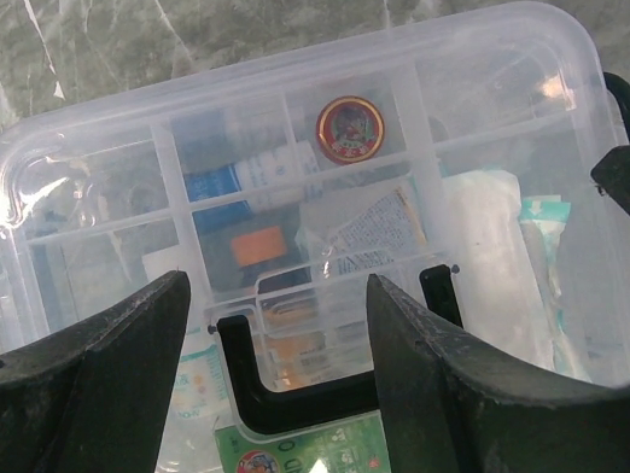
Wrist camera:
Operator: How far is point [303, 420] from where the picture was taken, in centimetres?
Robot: 15.4 centimetres.
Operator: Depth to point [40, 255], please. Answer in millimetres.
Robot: 154 millimetres.
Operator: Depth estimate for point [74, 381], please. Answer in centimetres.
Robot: 7.4 centimetres.
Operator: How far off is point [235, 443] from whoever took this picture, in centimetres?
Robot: 16.3 centimetres.
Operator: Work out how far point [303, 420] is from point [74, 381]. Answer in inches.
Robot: 3.7 inches.
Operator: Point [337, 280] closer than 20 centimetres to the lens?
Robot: Yes.
